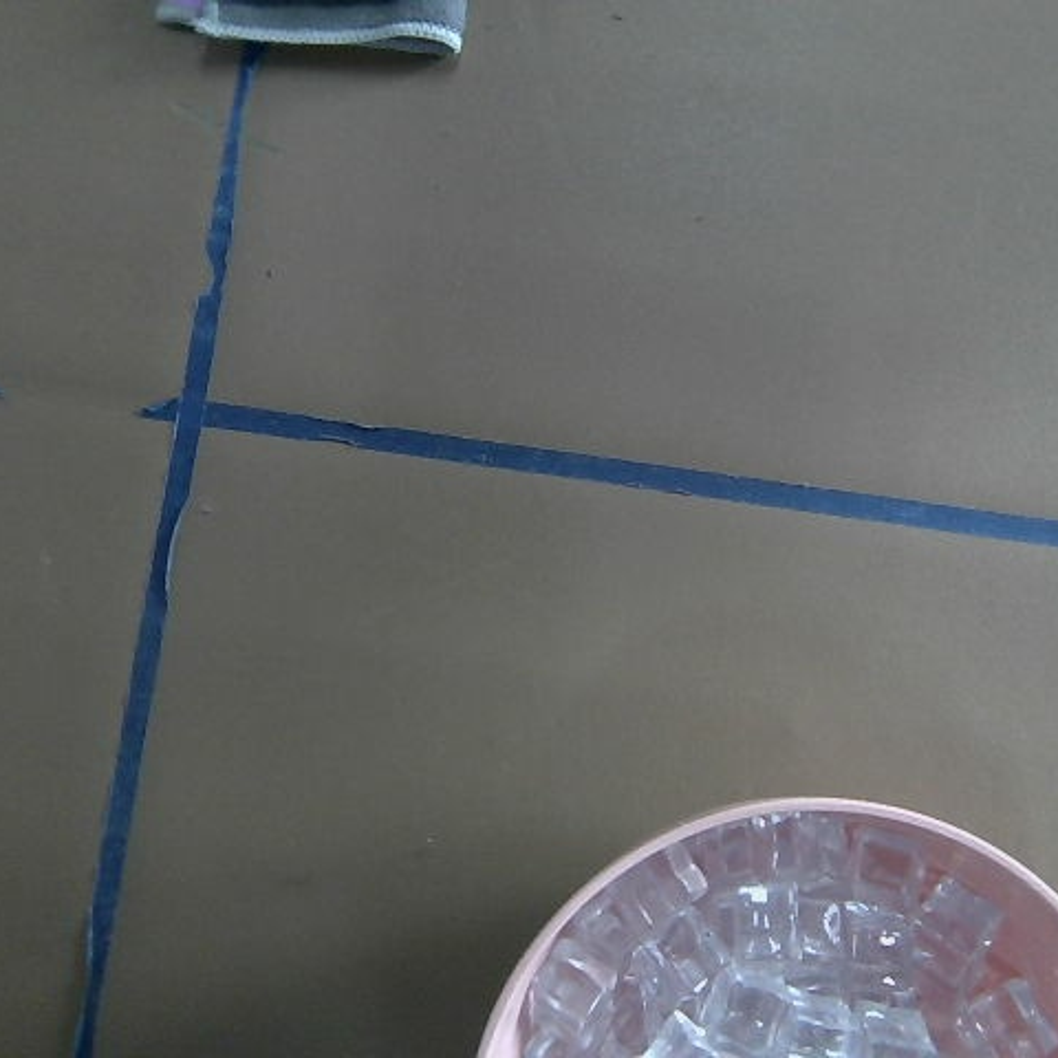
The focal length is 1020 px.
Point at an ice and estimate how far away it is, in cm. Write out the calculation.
Pixel: (957, 924)
Endpoints: (931, 972), (977, 895)
Size in pixels = √((977 - 931)² + (972 - 895)²) = 90 px
Physical size ≈ 3.0 cm
Depth = focal length × physical size / size in pixels = 1020 × 3.0 / 90 = 34.0 cm
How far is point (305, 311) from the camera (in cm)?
39.9
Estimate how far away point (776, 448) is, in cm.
39.9
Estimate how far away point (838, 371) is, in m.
0.400
